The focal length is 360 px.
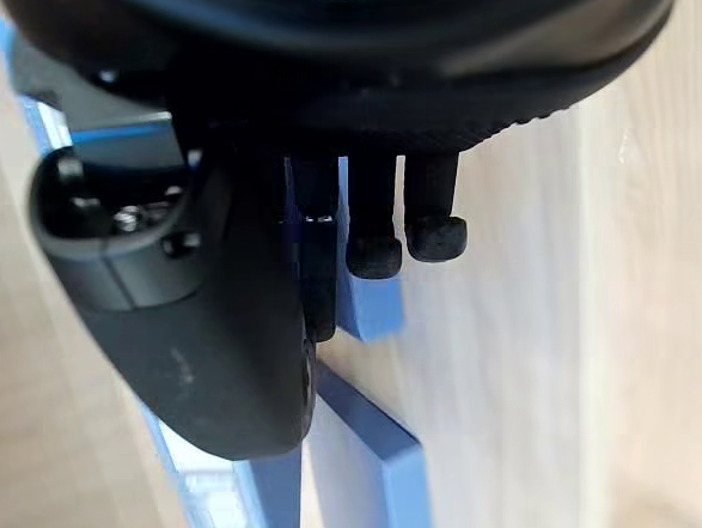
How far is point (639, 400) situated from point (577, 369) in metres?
0.027

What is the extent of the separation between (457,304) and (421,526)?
184mm

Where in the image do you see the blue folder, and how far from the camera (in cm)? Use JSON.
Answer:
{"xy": [367, 455], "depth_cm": 27.3}

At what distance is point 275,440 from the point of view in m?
0.087

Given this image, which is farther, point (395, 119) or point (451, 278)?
point (451, 278)

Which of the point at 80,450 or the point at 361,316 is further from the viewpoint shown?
the point at 80,450

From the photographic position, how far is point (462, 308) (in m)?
0.193

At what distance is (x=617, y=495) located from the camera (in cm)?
15.4

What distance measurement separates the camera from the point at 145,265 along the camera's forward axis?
0.048m

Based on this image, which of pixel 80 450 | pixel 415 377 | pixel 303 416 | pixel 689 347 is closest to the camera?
pixel 303 416

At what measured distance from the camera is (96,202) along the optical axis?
2.02 inches

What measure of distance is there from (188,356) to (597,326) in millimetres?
149

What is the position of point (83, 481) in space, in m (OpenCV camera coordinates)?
(-0.316, 0.257, 0.425)

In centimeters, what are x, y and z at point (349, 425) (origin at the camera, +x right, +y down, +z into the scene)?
(-0.1, 13.4, 29.9)

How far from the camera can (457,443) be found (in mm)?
223

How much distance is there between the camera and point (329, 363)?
391mm

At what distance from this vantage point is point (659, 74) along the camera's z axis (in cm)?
11.8

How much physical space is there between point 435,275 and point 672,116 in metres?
0.120
